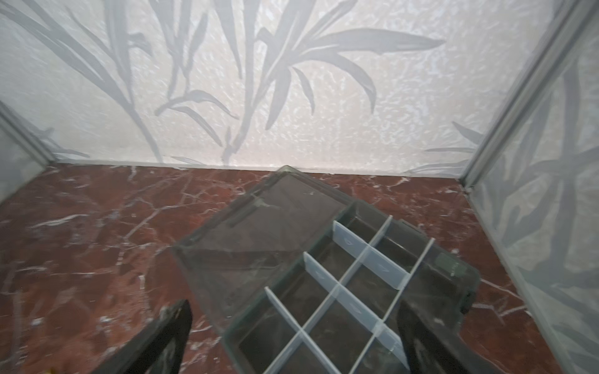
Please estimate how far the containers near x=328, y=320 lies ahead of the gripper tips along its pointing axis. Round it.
0.12 m forward.
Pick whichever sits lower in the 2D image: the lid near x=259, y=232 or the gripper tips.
The gripper tips.
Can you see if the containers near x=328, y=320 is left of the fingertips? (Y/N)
N
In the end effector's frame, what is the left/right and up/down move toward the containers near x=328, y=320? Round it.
0.05 m right / 0.20 m down.
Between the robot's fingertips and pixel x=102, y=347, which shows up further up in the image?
The robot's fingertips.
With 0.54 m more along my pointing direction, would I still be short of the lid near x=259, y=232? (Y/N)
N
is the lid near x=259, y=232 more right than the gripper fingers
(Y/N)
N
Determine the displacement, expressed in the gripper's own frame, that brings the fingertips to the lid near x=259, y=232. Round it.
0.06 m left / 0.16 m down / 0.26 m forward.
